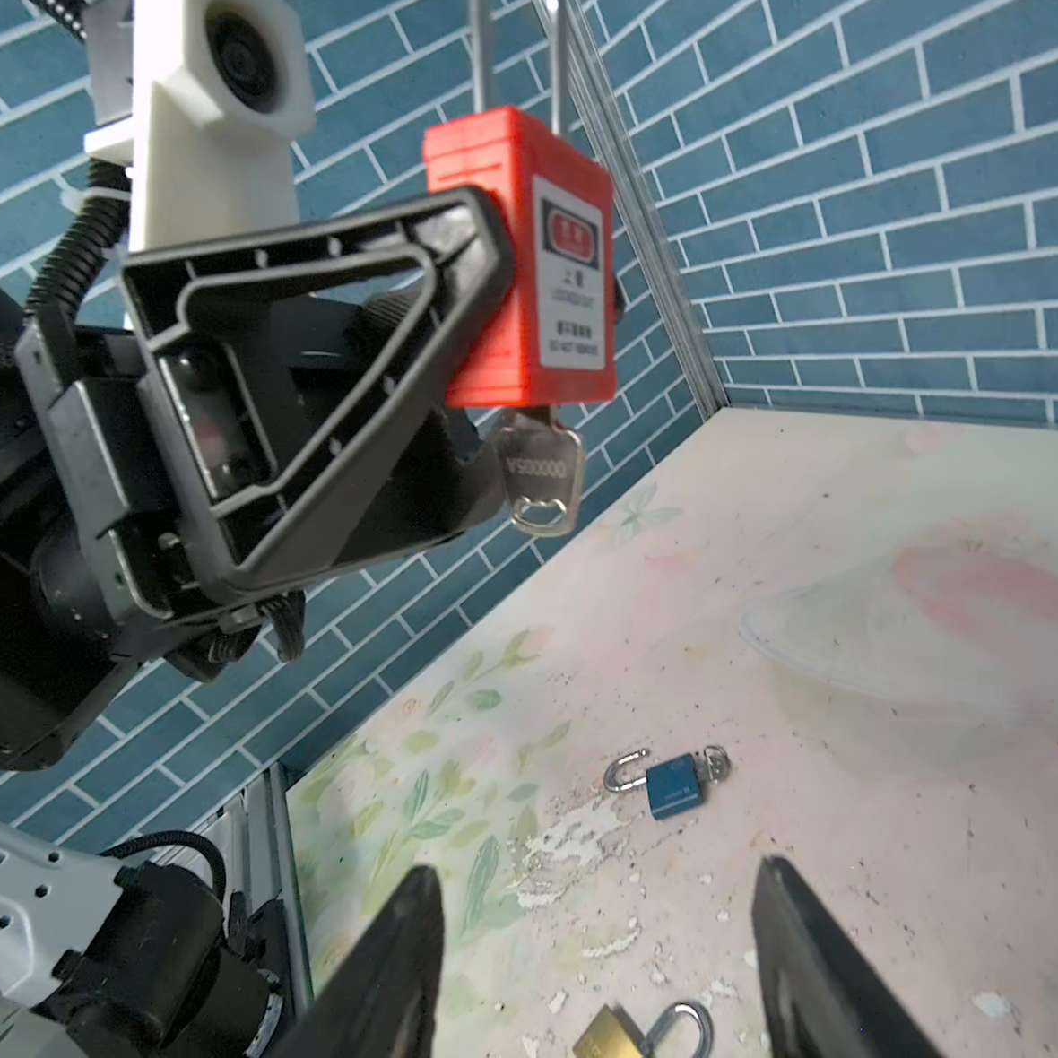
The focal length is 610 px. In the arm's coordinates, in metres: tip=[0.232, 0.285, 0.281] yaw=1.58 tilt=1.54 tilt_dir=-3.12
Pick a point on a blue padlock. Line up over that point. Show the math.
Blue padlock: at (678, 779)
Where the gripper would land: below the image
Gap right in the image ≈ -0.044 m
Gap up in the image ≈ 0.231 m
Image right, in the arm's axes = (cos(yaw), sin(yaw)) = (cos(1.58), sin(1.58)) = (-0.009, 1.000)
Image up, in the arm's axes = (-sin(yaw), cos(yaw)) = (-1.000, -0.009)
Move = gap right × image right + gap up × image up = -0.044 × (-0.009, 1.000) + 0.231 × (-1.000, -0.009) = (-0.231, -0.046) m
Target = tip + move = (0.232, 0.285) + (-0.231, -0.046) = (0.001, 0.239) m
Length of the move = √((-0.231)² + (-0.046)²) = 0.236 m
Already lined up (within 0.02 m)? 0.236 ≥ 0.02, so no
